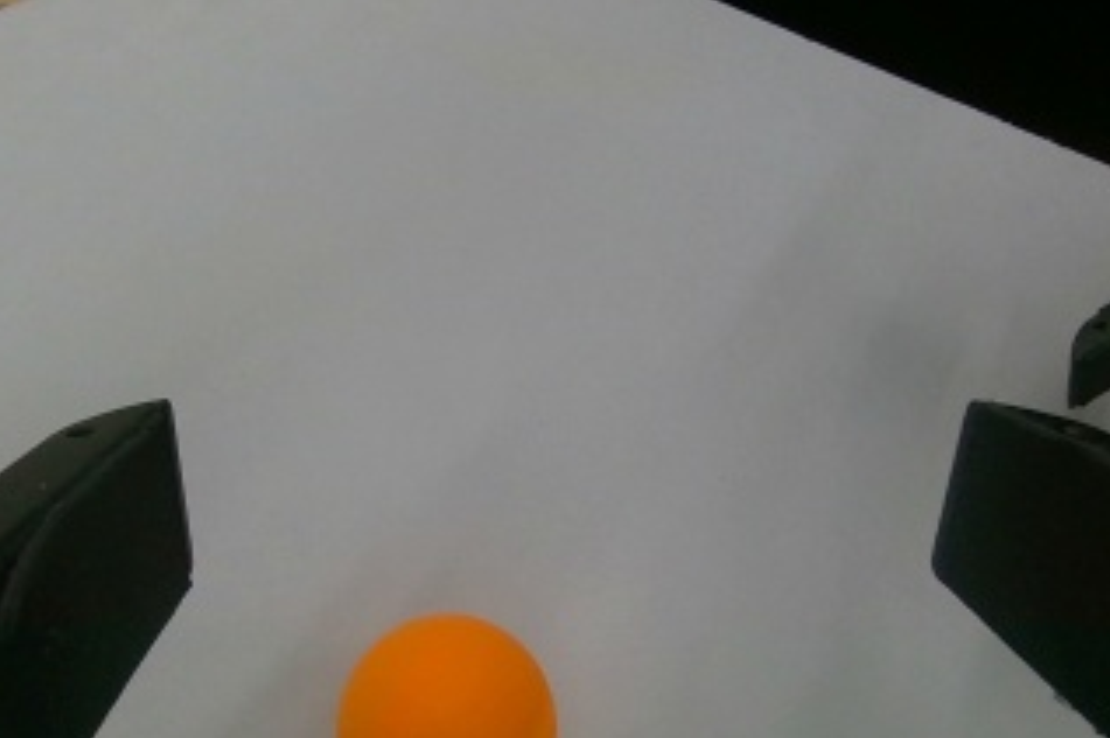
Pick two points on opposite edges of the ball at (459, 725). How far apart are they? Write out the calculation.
Physical size ≈ 3.9 cm
Edges: (337, 725), (555, 725)
Size in the image = 555 - 337 = 218 px
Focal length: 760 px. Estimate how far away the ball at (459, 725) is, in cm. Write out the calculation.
Depth = focal length * physical size / size in the image = 760 * 3.9 / 218 = 13.6 cm
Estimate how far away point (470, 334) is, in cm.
22.6
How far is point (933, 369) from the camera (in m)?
0.25
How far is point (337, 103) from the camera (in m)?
0.28
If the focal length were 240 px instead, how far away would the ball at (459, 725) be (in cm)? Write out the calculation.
Depth = focal length * physical size / size in the image = 240 * 3.9 / 218 = 4.3 cm
